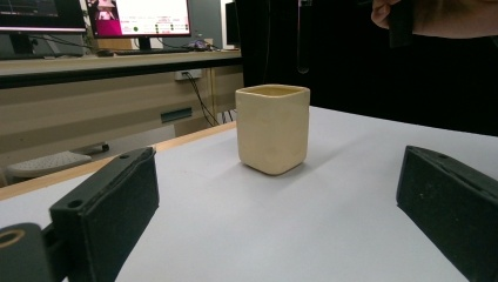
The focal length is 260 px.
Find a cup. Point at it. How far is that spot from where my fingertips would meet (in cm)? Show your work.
Where the fingertips would meet: pixel (271, 158), depth ≈ 11.4 cm
Cup: pixel (273, 127), depth ≈ 31.4 cm
Ahead = object depth - fingertip depth = 31.4 - 11.4 = 20.0 cm
Right of the fingertips ≈ 1.9 cm
Down from the fingertips ≈ -2.4 cm
Straight-line distance = √(ahead² + right² + down²) = √(20.0² + 1.9² + (-2.4)²) = 20.2 cm
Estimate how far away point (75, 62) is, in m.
1.098
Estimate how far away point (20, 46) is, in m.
1.390
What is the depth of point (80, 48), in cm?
159.7
